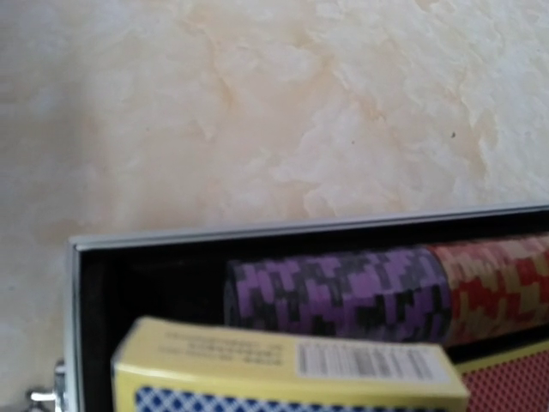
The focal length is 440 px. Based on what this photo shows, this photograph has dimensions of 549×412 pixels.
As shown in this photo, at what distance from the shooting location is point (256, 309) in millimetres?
123

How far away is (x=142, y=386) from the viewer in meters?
0.074

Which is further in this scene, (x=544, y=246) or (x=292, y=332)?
(x=544, y=246)

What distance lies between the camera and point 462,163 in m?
0.216

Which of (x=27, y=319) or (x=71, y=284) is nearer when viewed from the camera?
(x=71, y=284)

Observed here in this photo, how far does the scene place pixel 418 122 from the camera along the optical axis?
22.1 centimetres

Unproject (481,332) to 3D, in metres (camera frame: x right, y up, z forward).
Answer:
(0.075, -0.044, 0.142)

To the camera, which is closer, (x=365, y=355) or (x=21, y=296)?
(x=365, y=355)

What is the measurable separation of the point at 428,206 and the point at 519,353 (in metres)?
0.078

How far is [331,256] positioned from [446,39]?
190mm

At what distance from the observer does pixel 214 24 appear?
22.1 centimetres

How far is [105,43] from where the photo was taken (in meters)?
0.203

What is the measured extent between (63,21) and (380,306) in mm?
203

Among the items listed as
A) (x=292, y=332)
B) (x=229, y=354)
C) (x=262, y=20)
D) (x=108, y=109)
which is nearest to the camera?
(x=229, y=354)

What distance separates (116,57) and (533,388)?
234 millimetres

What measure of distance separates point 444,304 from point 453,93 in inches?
5.79

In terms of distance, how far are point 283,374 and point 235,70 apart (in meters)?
0.167

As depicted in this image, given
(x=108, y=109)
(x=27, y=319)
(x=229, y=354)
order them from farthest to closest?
(x=108, y=109)
(x=27, y=319)
(x=229, y=354)

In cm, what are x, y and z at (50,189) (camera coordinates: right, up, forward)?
(-9.1, 0.7, 16.9)

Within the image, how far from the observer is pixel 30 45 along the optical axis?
19.4 cm

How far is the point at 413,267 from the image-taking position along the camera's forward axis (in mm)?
140

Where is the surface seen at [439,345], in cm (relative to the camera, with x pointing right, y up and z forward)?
(5.8, -4.7, 14.0)

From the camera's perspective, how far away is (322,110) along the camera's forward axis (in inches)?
8.32
